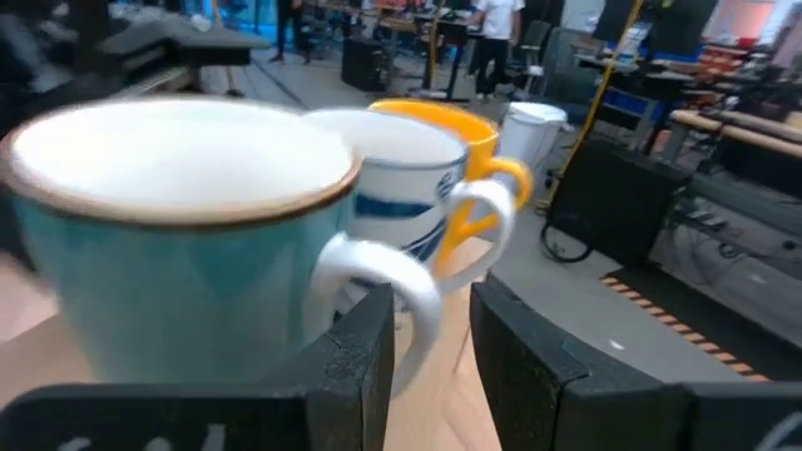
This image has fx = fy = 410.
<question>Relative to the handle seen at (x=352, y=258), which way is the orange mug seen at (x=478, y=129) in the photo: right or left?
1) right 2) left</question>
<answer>1) right</answer>
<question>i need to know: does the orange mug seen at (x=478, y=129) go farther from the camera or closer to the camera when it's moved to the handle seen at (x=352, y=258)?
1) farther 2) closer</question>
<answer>2) closer</answer>
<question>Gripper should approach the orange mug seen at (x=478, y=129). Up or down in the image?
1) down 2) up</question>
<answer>2) up</answer>
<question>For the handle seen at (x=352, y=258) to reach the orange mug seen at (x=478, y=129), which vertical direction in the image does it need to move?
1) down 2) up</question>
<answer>2) up</answer>
